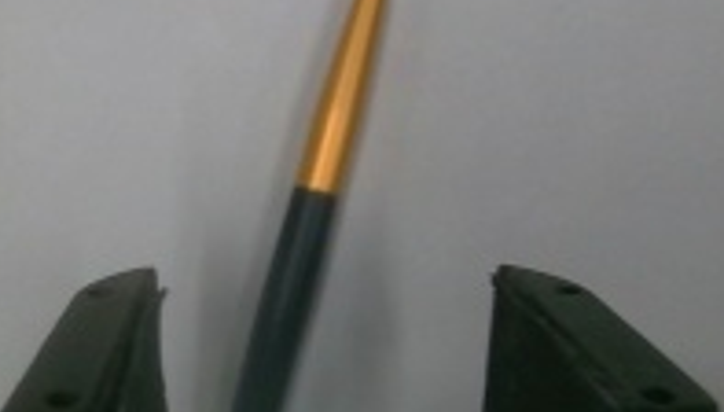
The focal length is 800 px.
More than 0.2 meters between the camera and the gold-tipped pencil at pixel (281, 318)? no
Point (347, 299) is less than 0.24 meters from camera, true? yes
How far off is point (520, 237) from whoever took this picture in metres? 0.134
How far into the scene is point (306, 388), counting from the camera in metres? 0.129
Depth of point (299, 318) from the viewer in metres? 0.127
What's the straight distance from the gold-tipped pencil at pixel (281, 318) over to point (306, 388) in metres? 0.013
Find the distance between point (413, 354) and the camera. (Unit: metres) 0.131
